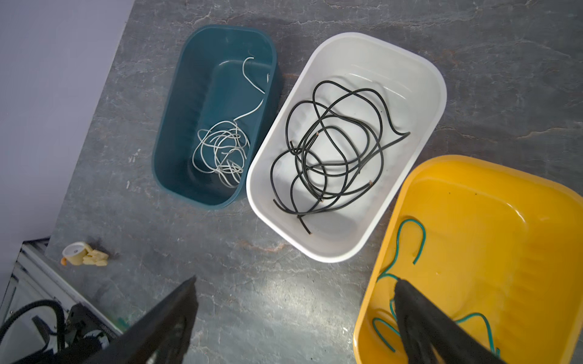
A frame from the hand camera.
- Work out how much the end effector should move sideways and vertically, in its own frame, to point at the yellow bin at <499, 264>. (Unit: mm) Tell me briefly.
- The gripper should go 242 millimetres right and 109 millimetres down.
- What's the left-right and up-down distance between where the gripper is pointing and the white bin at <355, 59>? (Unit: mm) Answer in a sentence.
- Getting the TCP in line with the white bin at <355, 59> takes 85 millimetres right and 93 millimetres up.
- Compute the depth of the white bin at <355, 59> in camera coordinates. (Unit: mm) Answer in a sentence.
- The camera's distance to the white bin at <355, 59> comes out to 273 millimetres.
